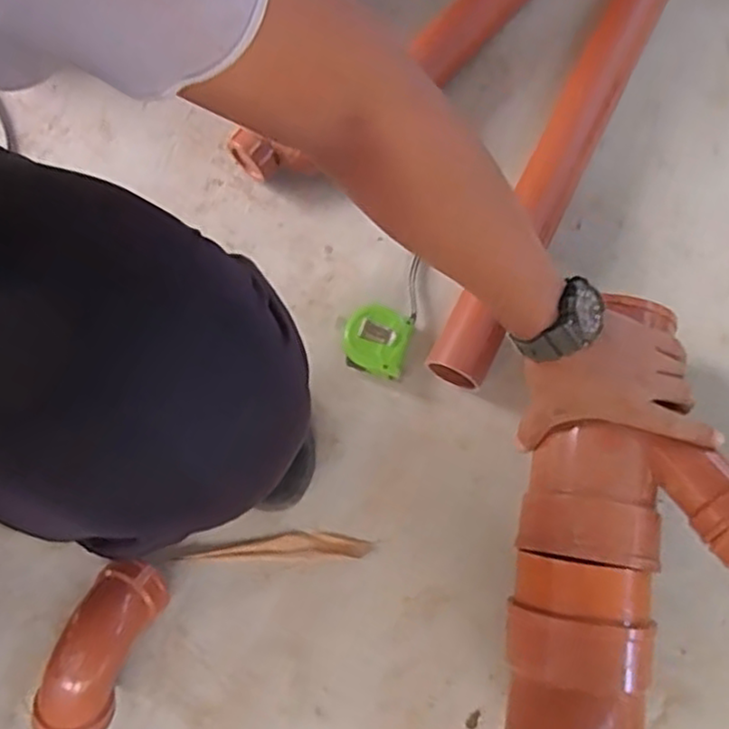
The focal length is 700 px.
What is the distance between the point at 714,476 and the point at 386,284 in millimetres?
342

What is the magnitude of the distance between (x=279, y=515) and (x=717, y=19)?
692 mm

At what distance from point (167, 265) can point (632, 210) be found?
549 mm

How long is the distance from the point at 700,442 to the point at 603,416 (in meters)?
0.082

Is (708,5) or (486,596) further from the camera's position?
(708,5)

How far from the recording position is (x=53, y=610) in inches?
24.69

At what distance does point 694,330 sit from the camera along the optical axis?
0.690 m

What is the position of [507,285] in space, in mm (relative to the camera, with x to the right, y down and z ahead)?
(97, -54, 471)

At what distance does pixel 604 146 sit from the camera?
0.710m

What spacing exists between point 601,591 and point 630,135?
1.495 ft

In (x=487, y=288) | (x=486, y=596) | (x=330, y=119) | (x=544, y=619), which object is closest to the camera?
(x=330, y=119)

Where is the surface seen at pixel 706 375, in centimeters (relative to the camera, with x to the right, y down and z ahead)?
(33.5, 1.1, 68.0)

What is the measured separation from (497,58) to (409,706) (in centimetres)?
65.6

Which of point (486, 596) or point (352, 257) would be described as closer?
point (486, 596)

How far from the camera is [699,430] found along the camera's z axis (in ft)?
1.785

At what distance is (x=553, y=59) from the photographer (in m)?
0.735

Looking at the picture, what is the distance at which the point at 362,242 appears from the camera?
0.716 metres

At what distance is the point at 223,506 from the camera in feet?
0.905

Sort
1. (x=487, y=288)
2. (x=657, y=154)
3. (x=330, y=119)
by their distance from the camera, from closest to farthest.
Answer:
(x=330, y=119), (x=487, y=288), (x=657, y=154)

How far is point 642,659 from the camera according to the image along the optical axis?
52.1 cm

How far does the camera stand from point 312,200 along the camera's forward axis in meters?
0.726

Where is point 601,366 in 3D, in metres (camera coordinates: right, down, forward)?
(0.178, 0.001, 0.523)

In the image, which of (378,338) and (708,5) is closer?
(378,338)
